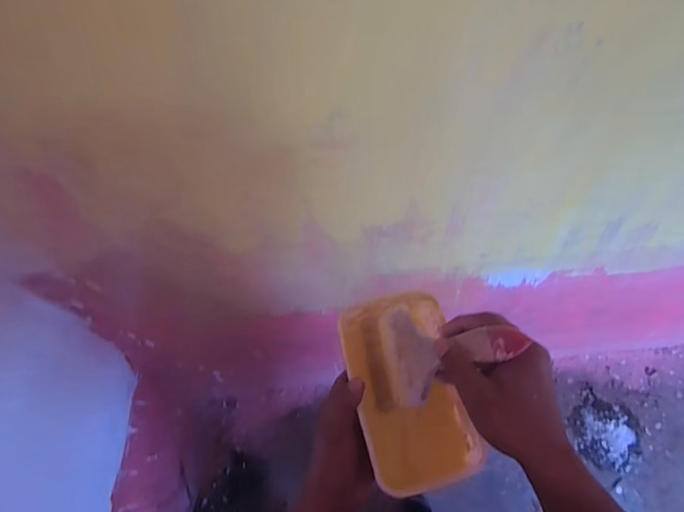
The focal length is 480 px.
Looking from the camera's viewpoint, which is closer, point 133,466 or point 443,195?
point 443,195

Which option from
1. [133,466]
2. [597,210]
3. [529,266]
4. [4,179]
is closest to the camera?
[4,179]

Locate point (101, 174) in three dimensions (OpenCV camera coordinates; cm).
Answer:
(-26.4, -8.9, 55.7)

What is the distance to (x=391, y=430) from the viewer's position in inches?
18.94

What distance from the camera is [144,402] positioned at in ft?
3.500

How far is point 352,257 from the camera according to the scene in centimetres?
74.9

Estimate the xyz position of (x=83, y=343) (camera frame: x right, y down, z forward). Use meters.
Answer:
(-0.446, 0.155, 0.859)

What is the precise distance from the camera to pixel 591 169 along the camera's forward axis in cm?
61.4

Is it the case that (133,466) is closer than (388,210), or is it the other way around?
(388,210)

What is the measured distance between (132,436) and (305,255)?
1.971 ft

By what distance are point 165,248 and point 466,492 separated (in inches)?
38.56

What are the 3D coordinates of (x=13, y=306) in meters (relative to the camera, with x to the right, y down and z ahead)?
(-0.452, 0.073, 0.695)

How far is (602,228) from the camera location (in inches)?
28.34

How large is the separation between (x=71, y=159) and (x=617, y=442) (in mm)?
1417

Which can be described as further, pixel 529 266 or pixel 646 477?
pixel 646 477

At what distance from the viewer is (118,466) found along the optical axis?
3.125 feet

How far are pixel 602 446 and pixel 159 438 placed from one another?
1.166 m

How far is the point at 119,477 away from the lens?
957mm

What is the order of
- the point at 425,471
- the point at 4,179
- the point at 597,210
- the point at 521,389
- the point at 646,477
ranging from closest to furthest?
the point at 521,389 → the point at 425,471 → the point at 4,179 → the point at 597,210 → the point at 646,477

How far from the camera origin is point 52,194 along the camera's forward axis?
56.1 cm

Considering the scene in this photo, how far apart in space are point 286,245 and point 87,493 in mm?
583

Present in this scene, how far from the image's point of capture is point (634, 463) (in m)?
1.220

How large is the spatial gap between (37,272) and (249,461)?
0.810 m
